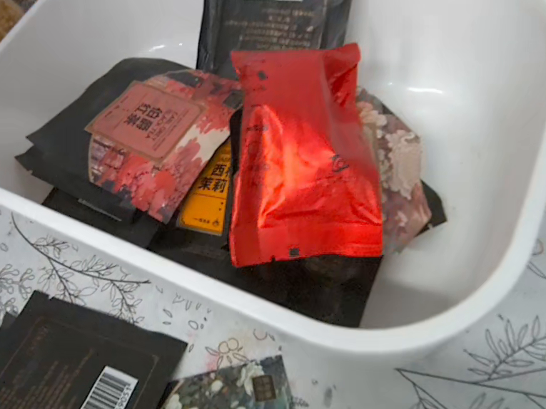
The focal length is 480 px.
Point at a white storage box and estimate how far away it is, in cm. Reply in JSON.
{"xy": [463, 29], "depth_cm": 21.0}
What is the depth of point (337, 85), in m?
0.199
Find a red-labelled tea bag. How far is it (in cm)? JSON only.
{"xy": [306, 204], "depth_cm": 16.8}
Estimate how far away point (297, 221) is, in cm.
17.0
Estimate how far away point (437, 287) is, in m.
0.193
